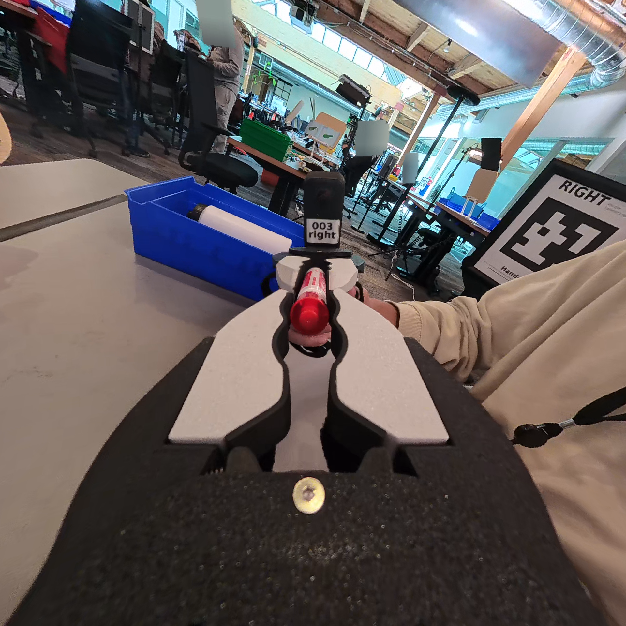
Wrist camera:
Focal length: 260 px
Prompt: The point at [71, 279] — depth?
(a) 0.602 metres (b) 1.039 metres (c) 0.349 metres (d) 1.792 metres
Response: (c) 0.349 metres

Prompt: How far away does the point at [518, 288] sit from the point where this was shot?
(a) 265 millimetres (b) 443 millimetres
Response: (b) 443 millimetres

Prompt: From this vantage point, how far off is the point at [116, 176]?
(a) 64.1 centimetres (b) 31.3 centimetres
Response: (a) 64.1 centimetres

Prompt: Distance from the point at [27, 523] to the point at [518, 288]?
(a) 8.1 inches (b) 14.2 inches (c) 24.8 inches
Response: (c) 24.8 inches

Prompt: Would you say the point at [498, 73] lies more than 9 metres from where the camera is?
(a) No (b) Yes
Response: (a) No

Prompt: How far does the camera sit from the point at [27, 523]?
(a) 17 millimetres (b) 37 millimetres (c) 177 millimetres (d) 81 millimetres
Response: (c) 177 millimetres

